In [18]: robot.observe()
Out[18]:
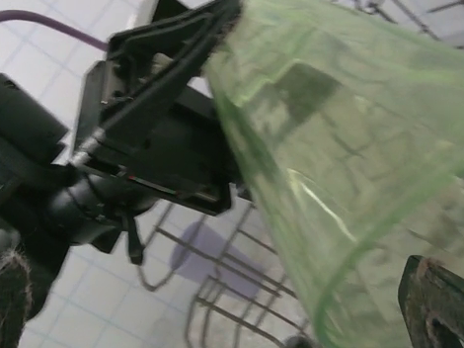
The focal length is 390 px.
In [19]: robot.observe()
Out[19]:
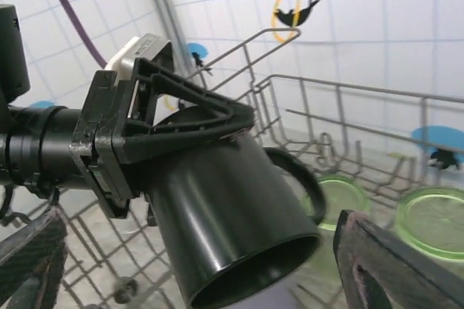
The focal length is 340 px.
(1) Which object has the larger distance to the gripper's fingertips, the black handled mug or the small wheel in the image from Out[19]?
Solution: the small wheel
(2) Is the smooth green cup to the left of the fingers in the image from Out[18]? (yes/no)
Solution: no
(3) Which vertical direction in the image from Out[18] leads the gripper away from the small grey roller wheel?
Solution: up
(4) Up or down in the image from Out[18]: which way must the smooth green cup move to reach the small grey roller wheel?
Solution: down
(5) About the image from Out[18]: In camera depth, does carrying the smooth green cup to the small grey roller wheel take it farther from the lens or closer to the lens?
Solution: farther
